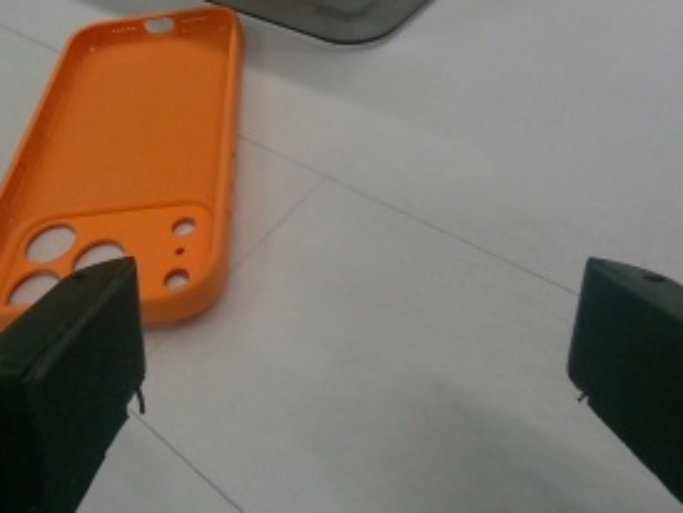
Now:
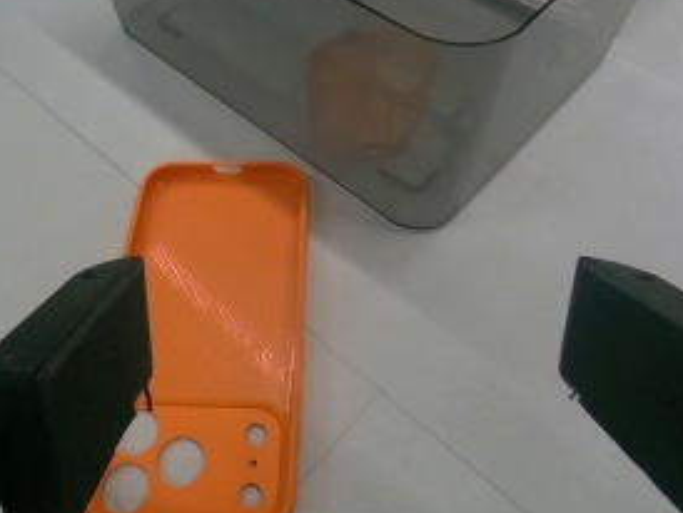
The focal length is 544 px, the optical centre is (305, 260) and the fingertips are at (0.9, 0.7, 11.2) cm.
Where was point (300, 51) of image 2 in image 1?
out of view
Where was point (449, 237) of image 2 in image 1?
[394, 48]
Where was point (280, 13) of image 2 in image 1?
out of view
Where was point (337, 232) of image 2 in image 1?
[272, 60]
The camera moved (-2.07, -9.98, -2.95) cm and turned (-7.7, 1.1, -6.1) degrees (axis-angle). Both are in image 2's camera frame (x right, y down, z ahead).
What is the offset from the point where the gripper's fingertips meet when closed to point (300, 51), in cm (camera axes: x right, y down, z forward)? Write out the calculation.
Match in image 1: out of view, so can't triangulate
Depth by eye ≈ 19.7 cm
Right of the camera = (x − centre x) × depth / focal length = (300 − 305) × 19.7 / 544 = -0.2 cm
Down from the camera = (y − centre y) × depth / focal length = (51 − 260) × 19.7 / 544 = -7.6 cm
From the fingertips = (right, down, depth) − fingertips = (-0.2, -7.6, 19.7) − (0.9, 0.7, 11.2) = (-1.1, -8.3, 8.5) cm
Would closing now pinch that exact spot? no
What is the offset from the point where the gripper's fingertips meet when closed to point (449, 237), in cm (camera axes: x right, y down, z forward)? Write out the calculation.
Match in image 1: (394, 48)
Lens distortion: small
With the camera's turn undone = (394, 48) rotated by (7.7, -1.1, 6.1) degrees = (416, -29)
Disparity in y = -29 − 237 = -266 px
Pixels from centre = -29 − 260 = -289 px
Depth = (focal length × move down − pixels from centre × move ahead) / disparity = (544 × (-9.98) − (-289) × (-2.95)) / (-266) = (-5429.12 − 852.55) / (-266) = -6281.67 / (-266) = 23.6 cm
Right of the camera = (x − centre x) × depth / focal length = (449 − 305) × 23.6 / 544 = 6.2 cm
Down from the camera = (y − centre y) × depth / focal length = (237 − 260) × 23.6 / 544 = -1.0 cm
From the fingertips = (right, down, depth) − fingertips = (6.2, -1.0, 23.6) − (0.9, 0.7, 11.2) = (5.3, -1.7, 12.4) cm
Would closing now pinch that exact spot? no
